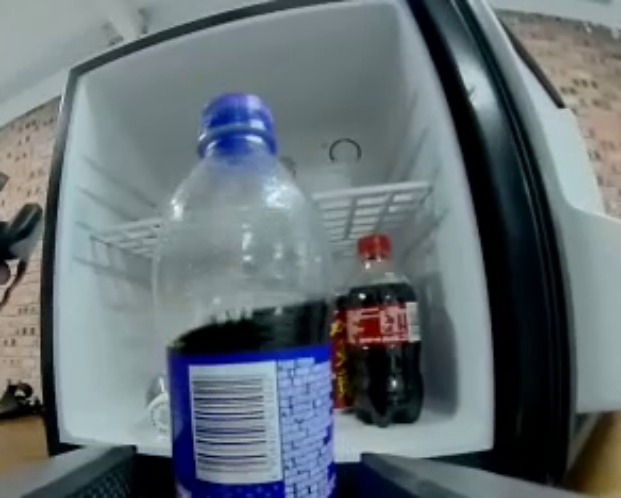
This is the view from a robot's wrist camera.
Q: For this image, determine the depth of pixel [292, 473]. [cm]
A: Its depth is about 7 cm.
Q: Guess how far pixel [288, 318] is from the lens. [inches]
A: Somewhere near 3 in.
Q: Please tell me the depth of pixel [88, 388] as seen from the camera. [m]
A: Depth: 0.29 m.
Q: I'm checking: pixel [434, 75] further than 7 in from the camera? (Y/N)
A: Y
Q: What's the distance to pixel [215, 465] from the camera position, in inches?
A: Somewhere near 3 in.
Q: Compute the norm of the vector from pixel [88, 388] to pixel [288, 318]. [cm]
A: 35 cm
